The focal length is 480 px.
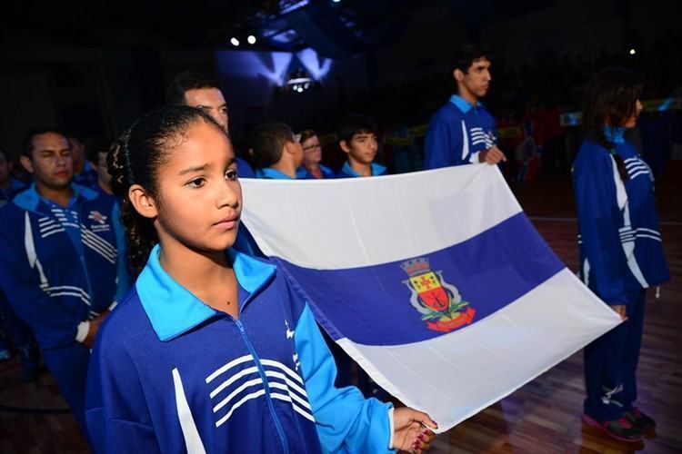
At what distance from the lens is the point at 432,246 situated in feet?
6.76

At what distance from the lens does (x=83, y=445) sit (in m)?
2.52

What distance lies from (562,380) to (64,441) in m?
2.66

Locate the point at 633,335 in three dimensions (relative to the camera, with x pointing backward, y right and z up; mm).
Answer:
(-2045, 1236, -459)

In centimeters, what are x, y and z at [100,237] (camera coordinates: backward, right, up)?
(-219, -109, -5)

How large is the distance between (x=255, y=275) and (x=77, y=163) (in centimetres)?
346

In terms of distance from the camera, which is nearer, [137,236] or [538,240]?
[137,236]

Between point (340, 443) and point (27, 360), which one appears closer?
point (340, 443)

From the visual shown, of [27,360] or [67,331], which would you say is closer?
[67,331]

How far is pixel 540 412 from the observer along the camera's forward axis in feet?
7.48

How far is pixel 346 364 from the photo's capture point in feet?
6.88

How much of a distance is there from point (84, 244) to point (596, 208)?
2.14 m

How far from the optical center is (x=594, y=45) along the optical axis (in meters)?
10.7

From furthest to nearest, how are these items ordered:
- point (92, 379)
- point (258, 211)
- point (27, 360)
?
1. point (27, 360)
2. point (258, 211)
3. point (92, 379)

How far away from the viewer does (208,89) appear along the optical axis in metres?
1.74

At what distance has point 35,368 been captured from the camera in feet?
11.4

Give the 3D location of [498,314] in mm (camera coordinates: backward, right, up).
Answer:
(-1931, 630, -350)

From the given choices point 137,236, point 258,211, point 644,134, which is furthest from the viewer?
point 644,134

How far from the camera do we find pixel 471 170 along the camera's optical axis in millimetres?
2367

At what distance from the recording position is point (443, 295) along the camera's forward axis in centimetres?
191

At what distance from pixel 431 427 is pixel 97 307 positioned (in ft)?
5.59

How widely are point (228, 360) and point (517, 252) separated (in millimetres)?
1667

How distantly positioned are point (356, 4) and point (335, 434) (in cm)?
1243
